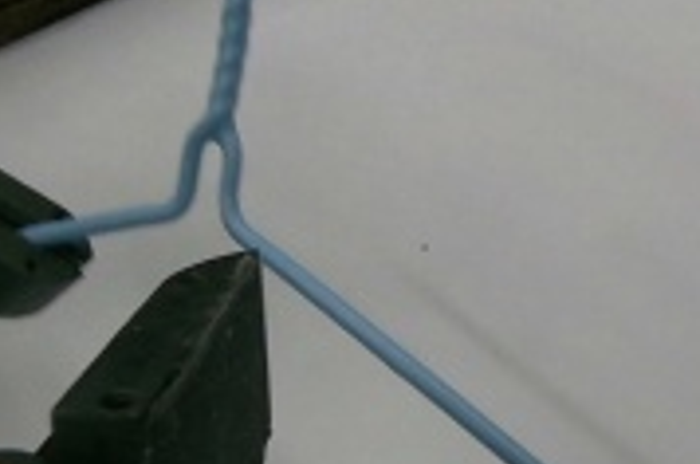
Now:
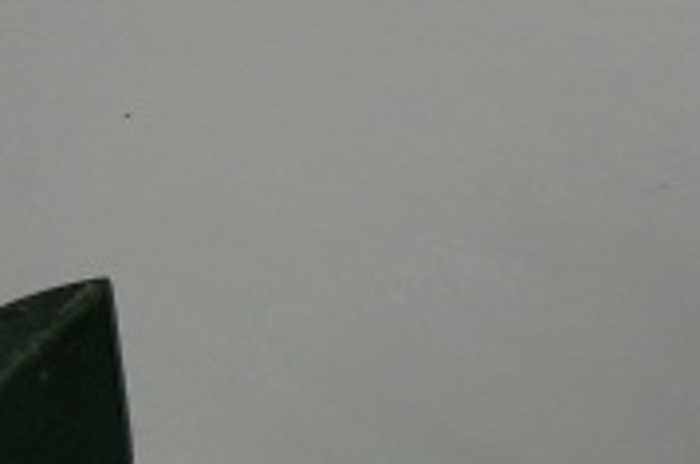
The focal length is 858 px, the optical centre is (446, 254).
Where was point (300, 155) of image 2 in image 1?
[616, 324]
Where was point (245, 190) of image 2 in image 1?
[557, 362]
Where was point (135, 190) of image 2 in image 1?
[437, 344]
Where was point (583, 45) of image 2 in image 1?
out of view
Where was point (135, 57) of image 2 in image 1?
[429, 174]
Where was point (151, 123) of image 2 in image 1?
[450, 261]
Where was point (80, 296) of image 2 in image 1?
on the gripper
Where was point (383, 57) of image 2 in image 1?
out of view
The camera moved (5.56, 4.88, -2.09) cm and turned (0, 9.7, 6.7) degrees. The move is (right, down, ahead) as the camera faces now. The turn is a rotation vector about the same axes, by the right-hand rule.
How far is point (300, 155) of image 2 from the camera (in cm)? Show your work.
Same point in image 1: (616, 324)
Lens distortion: small
Corrected for the turn = (616, 324) rotated by (0, -9.7, -6.7) degrees = (476, 311)
Parallax in x = 476 − 300 = 176 px
Pixels from centre = 476 − 446 = 30 px
Depth = (focal length × move right − pixels from centre × move ahead) ÷ parallax = (858 × 5.56 − 30 × (-2.09)) ÷ 176 = (4770.48 − (-62.7)) ÷ 176 = 4833.18 ÷ 176 = 27.5 cm
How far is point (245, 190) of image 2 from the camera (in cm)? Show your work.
Same point in image 1: (557, 362)
Lens distortion: small
Corrected for the turn = (557, 362) rotated by (0, -9.7, -6.7) degrees = (423, 356)
Parallax in x = 423 − 245 = 178 px
Pixels from centre = 423 − 446 = -23 px
Depth = (focal length × move right − pixels from centre × move ahead) ÷ parallax = (858 × 5.56 − (-23) × (-2.09)) ÷ 178 = (4770.48 − 48.07) ÷ 178 = 4722.41 ÷ 178 = 26.5 cm
